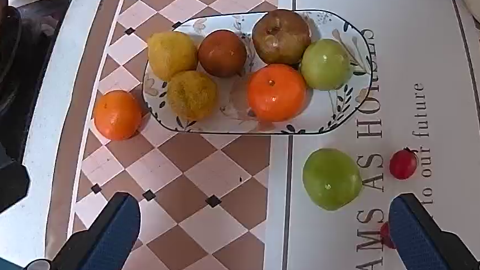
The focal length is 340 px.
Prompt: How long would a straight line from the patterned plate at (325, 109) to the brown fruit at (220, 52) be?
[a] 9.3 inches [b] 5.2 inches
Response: [b] 5.2 inches

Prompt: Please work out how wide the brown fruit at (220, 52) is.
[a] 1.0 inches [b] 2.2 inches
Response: [b] 2.2 inches

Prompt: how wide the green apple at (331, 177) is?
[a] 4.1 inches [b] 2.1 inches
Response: [b] 2.1 inches

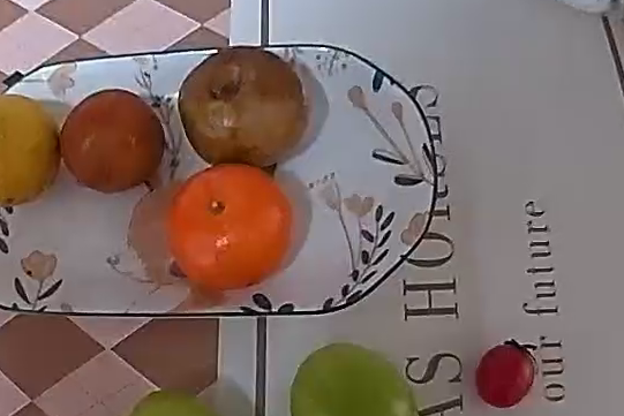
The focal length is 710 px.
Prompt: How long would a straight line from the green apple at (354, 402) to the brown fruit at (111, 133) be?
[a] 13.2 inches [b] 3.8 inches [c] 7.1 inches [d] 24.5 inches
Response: [c] 7.1 inches

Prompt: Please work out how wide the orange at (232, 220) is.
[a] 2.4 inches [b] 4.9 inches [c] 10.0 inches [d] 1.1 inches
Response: [a] 2.4 inches

